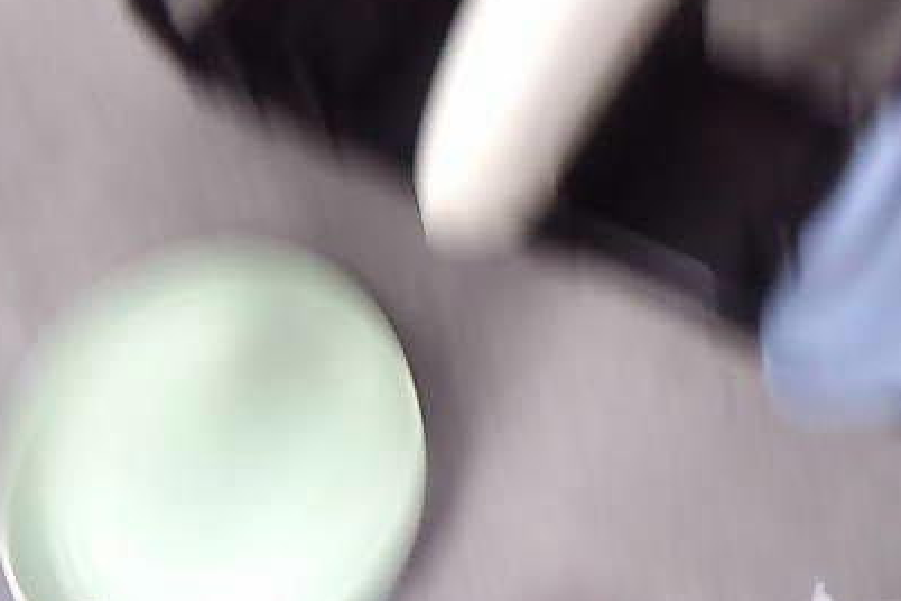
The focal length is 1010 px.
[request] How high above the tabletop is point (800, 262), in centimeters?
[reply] 1.8
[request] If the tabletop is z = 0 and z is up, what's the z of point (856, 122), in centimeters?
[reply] 2.0
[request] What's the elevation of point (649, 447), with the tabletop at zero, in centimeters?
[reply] 0.0
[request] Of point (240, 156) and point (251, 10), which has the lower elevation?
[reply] point (240, 156)
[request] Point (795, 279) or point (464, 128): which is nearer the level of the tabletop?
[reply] point (795, 279)
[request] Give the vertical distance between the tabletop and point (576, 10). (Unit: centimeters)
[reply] 15.8
